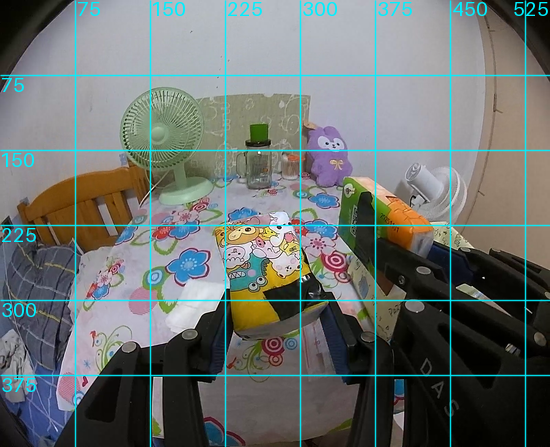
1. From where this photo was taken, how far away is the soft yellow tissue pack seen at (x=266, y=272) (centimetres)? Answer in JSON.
{"result_cm": 11.3}
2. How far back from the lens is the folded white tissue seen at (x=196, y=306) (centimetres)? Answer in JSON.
{"result_cm": 25.5}
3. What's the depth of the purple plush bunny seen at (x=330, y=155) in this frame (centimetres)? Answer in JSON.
{"result_cm": 60.2}
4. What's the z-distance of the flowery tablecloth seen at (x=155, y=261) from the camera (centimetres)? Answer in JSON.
{"result_cm": 35.6}
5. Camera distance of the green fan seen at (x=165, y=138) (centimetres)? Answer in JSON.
{"result_cm": 39.4}
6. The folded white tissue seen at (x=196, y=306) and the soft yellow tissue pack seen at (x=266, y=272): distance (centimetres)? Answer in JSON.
{"result_cm": 18.8}
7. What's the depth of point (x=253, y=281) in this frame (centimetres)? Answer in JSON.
{"result_cm": 10.9}
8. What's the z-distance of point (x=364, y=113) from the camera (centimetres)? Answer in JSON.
{"result_cm": 63.6}
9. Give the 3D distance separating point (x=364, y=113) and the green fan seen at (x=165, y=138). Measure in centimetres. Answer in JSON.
{"result_cm": 67.2}
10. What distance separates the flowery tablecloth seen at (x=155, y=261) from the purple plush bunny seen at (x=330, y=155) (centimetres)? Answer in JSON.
{"result_cm": 55.7}
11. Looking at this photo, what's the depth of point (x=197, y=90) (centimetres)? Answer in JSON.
{"result_cm": 51.3}
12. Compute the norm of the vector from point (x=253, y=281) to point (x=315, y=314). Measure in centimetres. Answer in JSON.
{"result_cm": 3.8}
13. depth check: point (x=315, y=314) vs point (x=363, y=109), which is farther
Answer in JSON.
{"result": "point (x=363, y=109)"}
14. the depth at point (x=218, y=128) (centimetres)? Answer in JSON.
{"result_cm": 60.7}
